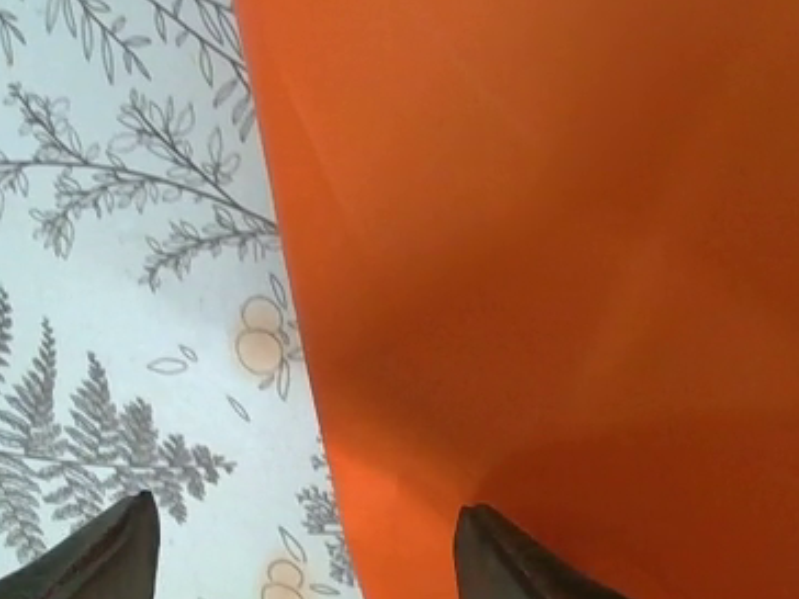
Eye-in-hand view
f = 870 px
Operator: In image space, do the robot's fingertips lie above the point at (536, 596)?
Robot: Yes.
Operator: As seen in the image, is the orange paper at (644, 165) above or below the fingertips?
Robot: The orange paper at (644, 165) appears above the fingertips in the image.
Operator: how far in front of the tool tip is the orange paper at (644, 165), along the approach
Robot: 3.0cm from the fingertips.
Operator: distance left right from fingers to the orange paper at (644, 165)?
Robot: From here, 5.1cm right.
